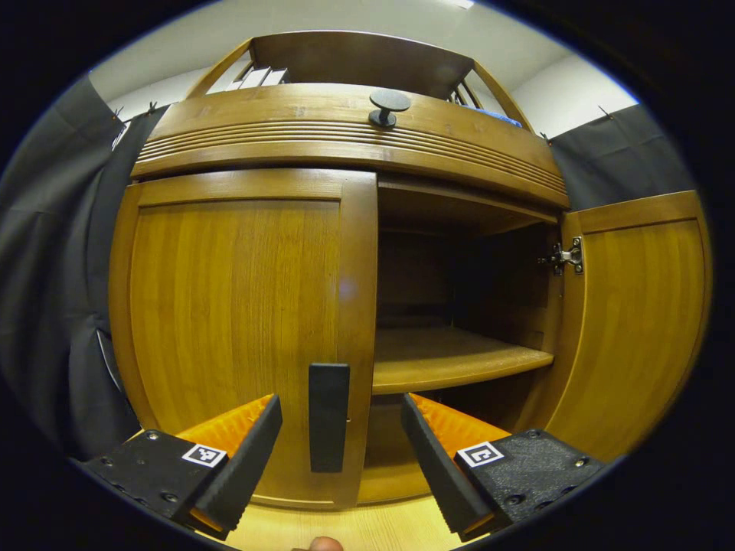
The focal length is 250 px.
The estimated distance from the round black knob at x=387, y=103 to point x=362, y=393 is 30.9 cm.
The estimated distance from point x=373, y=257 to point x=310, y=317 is 7.9 cm.
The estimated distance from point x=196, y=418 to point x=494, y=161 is 46.3 cm.
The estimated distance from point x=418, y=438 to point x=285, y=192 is 22.5 cm.
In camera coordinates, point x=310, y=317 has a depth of 19.7 cm.
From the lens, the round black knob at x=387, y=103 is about 17.7 cm away.
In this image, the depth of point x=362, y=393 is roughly 20.1 cm.
